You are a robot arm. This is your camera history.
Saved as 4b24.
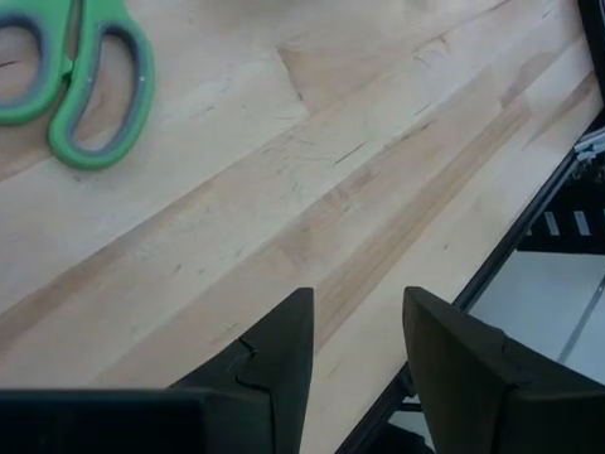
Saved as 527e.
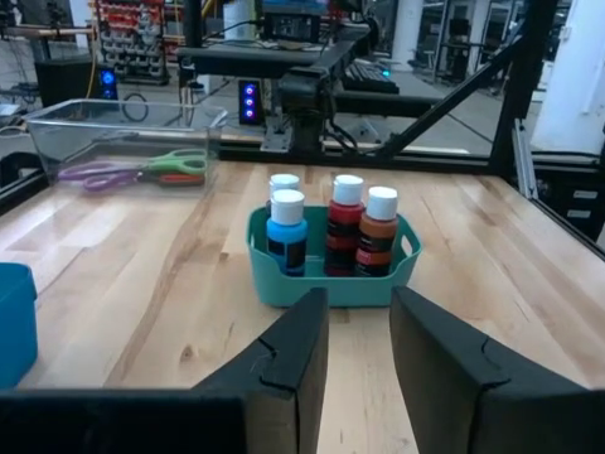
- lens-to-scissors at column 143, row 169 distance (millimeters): 563
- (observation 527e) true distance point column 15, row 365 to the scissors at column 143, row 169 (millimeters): 333
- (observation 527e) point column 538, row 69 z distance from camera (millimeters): 658
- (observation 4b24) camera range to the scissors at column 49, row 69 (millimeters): 175
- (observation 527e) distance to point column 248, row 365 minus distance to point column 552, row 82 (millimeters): -3875
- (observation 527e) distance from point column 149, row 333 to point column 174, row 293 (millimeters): 56
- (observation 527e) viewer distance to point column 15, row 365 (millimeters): 276
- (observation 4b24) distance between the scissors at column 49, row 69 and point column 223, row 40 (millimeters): 86
